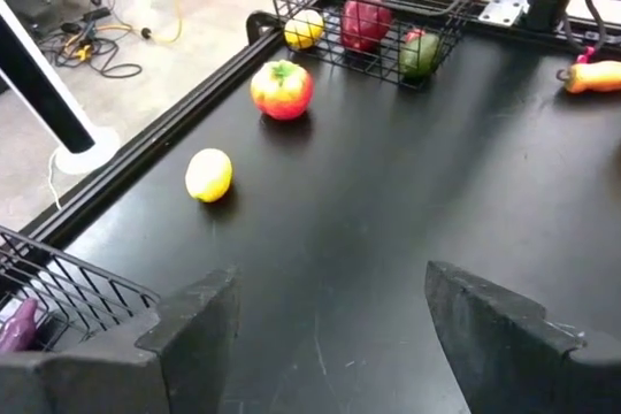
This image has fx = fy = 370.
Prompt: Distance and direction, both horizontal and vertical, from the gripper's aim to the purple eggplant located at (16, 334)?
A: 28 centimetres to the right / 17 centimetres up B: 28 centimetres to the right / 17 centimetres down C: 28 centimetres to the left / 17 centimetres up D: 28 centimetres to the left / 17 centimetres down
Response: D

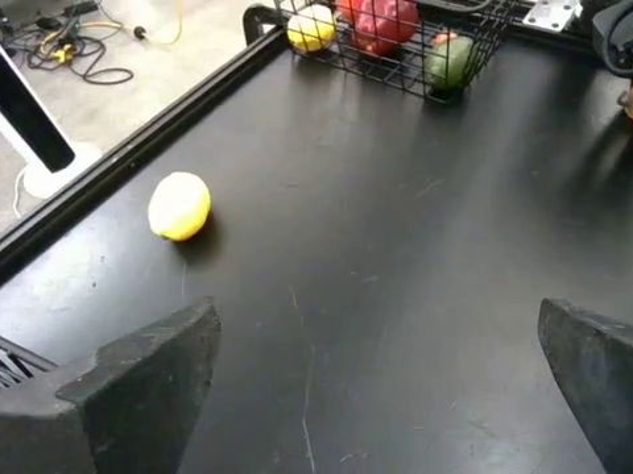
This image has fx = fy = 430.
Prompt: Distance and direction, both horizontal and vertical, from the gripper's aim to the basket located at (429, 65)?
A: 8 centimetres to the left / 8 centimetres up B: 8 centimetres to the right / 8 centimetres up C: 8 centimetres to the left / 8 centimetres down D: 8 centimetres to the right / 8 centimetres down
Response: B

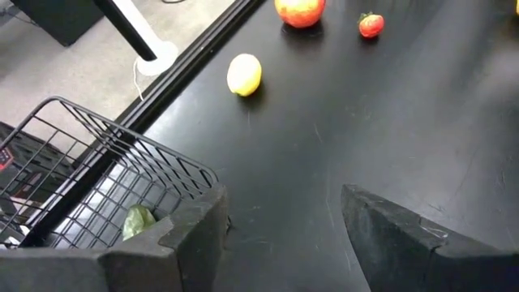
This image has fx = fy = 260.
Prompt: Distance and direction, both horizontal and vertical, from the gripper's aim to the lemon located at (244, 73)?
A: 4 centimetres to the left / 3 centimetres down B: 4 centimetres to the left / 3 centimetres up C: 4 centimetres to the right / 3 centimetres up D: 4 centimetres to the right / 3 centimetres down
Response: B

